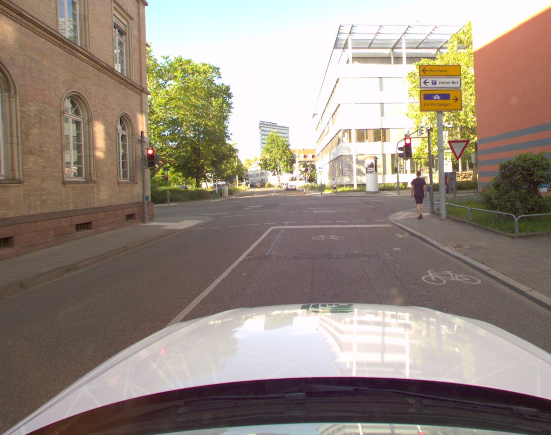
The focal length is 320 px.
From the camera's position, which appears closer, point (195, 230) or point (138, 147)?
point (195, 230)

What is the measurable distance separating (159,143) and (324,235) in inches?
1156

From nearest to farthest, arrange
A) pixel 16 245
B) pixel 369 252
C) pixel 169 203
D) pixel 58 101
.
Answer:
1. pixel 369 252
2. pixel 16 245
3. pixel 58 101
4. pixel 169 203

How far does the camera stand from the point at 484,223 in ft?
27.8

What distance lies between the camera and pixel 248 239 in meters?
9.43

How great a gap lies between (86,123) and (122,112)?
2363mm

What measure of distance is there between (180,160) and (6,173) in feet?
128

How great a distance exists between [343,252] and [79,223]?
842 cm

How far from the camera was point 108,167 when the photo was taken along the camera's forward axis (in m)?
12.7

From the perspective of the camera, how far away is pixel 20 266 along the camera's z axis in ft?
25.3

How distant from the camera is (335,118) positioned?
50450mm

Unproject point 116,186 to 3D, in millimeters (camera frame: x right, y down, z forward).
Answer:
(-5893, -1240, 13240)

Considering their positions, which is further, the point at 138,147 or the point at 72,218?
the point at 138,147

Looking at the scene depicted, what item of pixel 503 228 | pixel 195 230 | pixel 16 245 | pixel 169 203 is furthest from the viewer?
pixel 169 203

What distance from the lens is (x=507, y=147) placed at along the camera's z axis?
1307 centimetres

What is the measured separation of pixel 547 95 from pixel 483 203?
505cm

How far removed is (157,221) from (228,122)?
75.8 feet

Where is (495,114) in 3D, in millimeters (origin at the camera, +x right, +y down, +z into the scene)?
(10617, -4825, 13665)

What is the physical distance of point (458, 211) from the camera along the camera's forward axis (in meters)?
10.8

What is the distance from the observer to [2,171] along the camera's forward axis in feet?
28.5

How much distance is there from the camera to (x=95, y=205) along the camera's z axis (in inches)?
470

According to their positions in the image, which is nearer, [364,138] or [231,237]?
[231,237]

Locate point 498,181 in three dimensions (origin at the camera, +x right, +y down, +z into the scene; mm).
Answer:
(6496, -1009, 8458)
